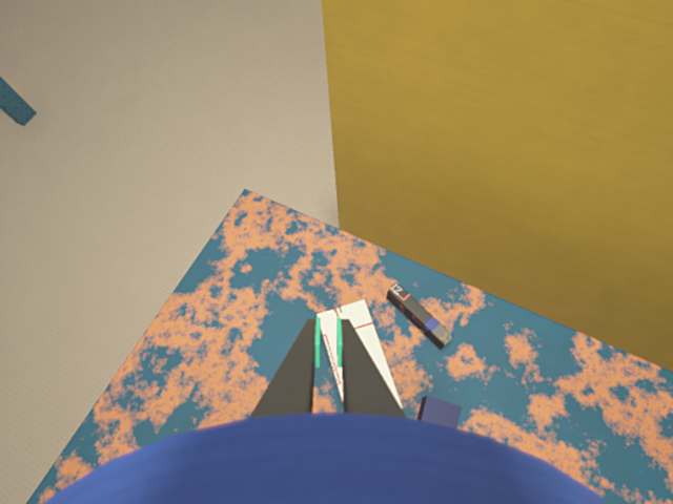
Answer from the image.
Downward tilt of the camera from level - 66 degrees
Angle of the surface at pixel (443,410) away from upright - 90 degrees
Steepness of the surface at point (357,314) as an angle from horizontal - 0 degrees
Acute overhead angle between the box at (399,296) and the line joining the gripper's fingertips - 47 degrees
